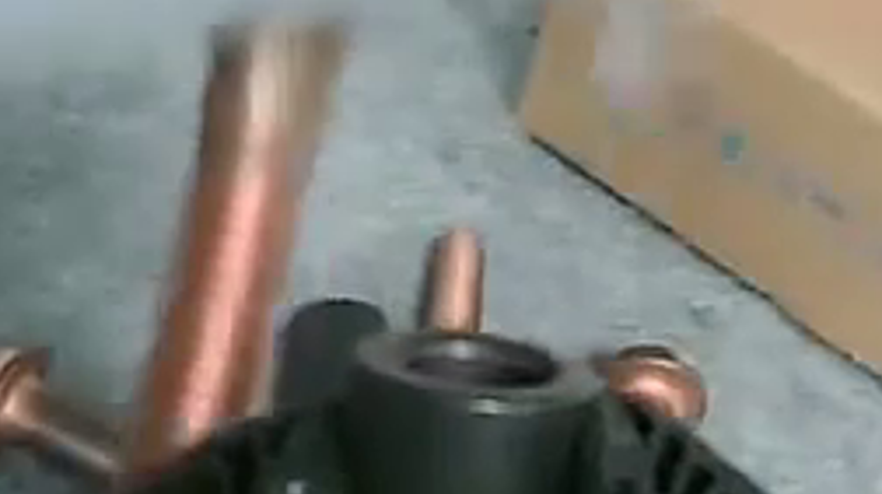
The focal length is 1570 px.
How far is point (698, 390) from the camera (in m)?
0.268
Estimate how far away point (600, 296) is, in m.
0.297
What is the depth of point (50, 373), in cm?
24.6
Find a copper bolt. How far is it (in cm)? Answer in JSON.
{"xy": [1, 408], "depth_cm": 23.2}
